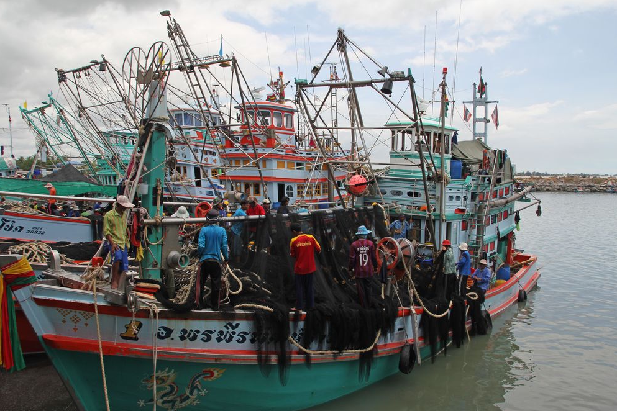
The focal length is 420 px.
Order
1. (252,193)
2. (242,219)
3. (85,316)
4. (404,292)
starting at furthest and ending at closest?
(252,193) → (404,292) → (242,219) → (85,316)

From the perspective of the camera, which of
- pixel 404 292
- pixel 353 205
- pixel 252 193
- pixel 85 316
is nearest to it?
pixel 85 316

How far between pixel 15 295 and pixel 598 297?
16.3 metres

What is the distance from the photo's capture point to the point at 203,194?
21.3 m

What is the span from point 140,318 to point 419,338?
5.21m

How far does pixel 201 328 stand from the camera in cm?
555

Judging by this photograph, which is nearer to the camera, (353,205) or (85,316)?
(85,316)

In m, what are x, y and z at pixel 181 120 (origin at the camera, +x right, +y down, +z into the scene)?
(-7.23, -4.88, 23.92)

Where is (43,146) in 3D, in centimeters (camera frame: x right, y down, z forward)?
(-1364, -302, 2154)

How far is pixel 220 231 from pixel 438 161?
7.85 meters

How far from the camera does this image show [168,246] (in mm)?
6389

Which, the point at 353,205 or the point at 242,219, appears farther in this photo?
the point at 353,205

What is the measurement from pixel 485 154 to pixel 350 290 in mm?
6740

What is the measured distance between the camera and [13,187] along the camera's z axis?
1606 centimetres

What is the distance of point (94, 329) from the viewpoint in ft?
17.0

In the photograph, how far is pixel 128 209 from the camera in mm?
5678

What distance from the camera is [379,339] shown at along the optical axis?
7.20m

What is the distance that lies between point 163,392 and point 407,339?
14.3ft

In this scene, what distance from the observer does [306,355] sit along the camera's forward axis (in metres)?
6.26

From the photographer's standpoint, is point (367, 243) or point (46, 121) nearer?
point (367, 243)

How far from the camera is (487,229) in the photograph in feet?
39.3

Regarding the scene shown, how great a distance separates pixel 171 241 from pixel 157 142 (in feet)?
5.24

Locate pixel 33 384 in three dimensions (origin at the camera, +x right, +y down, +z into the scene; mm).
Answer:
(-4689, 3055, 7135)
